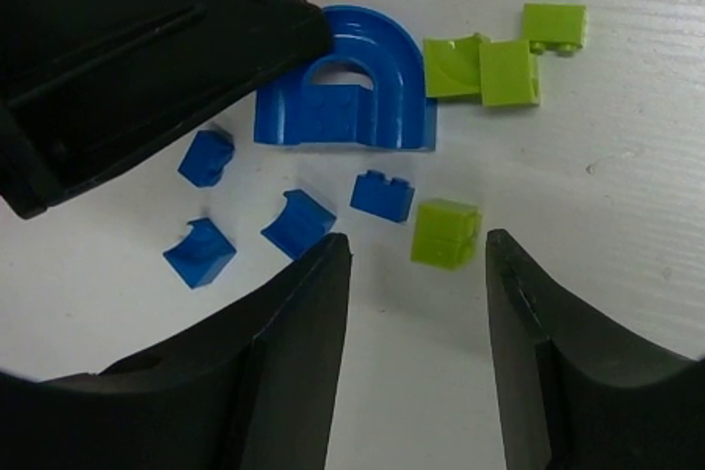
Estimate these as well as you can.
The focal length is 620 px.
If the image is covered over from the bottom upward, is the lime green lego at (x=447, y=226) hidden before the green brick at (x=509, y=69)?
yes
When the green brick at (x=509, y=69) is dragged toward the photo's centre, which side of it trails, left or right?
right
